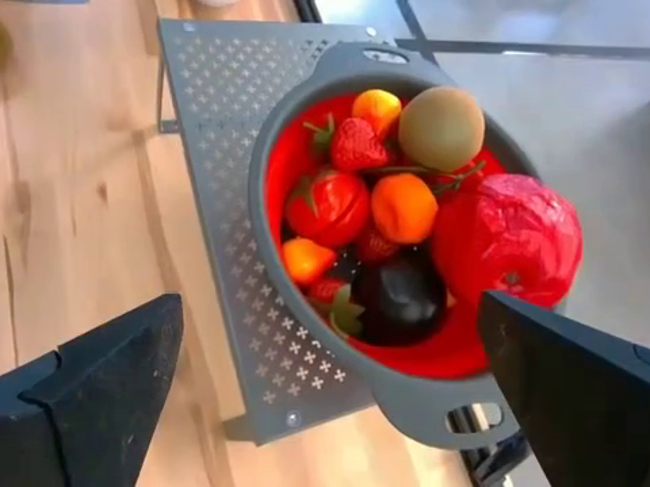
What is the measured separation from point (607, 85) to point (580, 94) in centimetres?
23.6

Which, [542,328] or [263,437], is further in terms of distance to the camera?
[263,437]

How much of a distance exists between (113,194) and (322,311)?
262 millimetres

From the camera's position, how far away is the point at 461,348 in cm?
25.4

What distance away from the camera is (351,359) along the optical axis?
7.90 inches

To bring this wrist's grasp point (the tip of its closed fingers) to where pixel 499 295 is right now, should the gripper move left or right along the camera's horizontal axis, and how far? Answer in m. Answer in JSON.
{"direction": "right", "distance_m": 0.036}

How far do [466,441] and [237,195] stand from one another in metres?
0.20

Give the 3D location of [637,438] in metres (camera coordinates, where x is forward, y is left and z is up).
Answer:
(0.067, -0.046, -0.029)

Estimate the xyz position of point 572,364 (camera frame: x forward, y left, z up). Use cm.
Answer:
(7.9, -4.3, -2.1)

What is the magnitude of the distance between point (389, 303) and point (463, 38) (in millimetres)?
2160

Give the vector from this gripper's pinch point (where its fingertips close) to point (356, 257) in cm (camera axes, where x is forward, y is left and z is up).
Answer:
(18.5, -1.6, 0.9)

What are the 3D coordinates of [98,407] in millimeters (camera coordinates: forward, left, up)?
(68, 36, -26)

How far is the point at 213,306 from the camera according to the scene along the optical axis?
15.86 inches

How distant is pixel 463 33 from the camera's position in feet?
6.86

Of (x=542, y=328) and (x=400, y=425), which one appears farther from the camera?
(x=400, y=425)

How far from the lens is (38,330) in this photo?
343mm

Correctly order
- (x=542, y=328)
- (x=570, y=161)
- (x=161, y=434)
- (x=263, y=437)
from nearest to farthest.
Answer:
(x=542, y=328) < (x=263, y=437) < (x=161, y=434) < (x=570, y=161)

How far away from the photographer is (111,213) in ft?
1.32

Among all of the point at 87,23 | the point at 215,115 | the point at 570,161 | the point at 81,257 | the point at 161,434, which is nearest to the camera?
the point at 215,115

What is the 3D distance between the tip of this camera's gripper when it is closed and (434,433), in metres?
0.12

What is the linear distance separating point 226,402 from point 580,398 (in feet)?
1.13

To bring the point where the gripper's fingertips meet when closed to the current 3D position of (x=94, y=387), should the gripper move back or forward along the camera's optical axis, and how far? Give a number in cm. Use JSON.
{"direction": "back", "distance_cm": 4.3}

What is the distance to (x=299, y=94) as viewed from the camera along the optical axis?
25.0cm

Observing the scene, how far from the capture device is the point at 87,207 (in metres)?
0.39

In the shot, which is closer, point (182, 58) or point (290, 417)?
point (290, 417)

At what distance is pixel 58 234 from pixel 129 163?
97mm

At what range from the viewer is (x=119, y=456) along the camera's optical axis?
7.5cm
